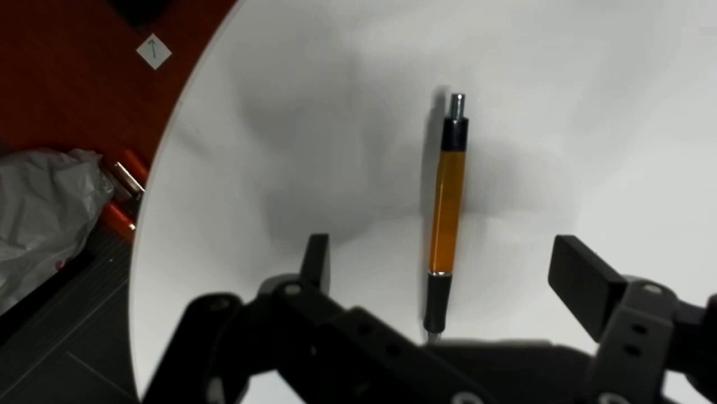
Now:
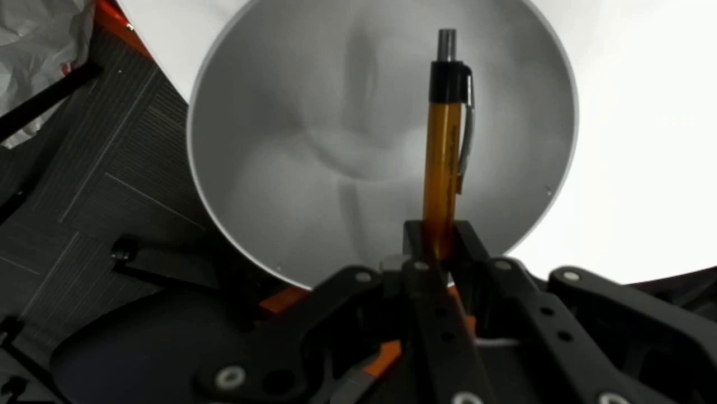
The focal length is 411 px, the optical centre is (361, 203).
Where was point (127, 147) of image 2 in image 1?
[97, 328]
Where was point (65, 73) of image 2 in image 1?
[58, 268]
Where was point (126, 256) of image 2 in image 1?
out of view
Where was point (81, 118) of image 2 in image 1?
[58, 298]
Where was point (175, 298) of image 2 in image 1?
out of view
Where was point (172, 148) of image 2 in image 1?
hidden
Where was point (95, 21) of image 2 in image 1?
[99, 218]
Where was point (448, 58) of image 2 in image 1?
moved
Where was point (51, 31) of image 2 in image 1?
[57, 240]
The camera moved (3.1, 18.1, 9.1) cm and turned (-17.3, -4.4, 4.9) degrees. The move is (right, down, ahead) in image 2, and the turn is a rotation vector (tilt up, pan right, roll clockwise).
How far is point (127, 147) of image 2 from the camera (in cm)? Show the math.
Same point in image 1: (97, 328)
Lens distortion: small
Corrected for the turn = (97, 328) rotated by (17.3, 4.4, -4.9) degrees = (156, 216)
Disparity in y = 216 - 147 = 69 px
Pixels from centre = 216 - 203 = 13 px
Depth = (focal length * move down - pixels from centre * move ahead) / disparity = (411 * 18.1 - 13 * 9.1) / 69 = (7439.1 - 118.3) / 69 = 7320.8 / 69 = 106.1 cm
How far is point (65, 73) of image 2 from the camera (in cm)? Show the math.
Same point in image 1: (58, 268)
Lens distortion: small
Corrected for the turn = (58, 268) rotated by (17.3, 4.4, -4.9) degrees = (108, 166)
Disparity in y = 166 - 73 = 93 px
Pixels from centre = 166 - 203 = -37 px
Depth = (focal length * move down - pixels from centre * move ahead) / disparity = (411 * 18.1 - (-37) * 9.1) / 93 = (7439.1 - (-336.7)) / 93 = 7775.8 / 93 = 83.6 cm
